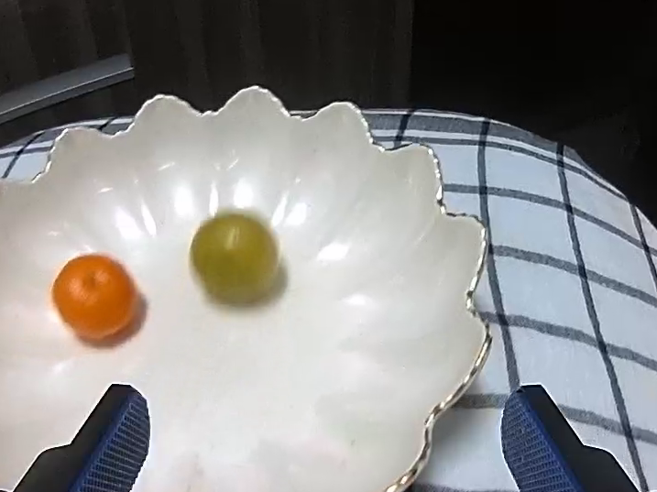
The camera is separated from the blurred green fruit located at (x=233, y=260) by 285mm.
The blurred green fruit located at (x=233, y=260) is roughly 47mm across.
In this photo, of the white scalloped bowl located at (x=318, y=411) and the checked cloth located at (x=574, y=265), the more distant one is the checked cloth.
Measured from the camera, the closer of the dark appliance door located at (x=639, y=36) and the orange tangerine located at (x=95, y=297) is the orange tangerine.
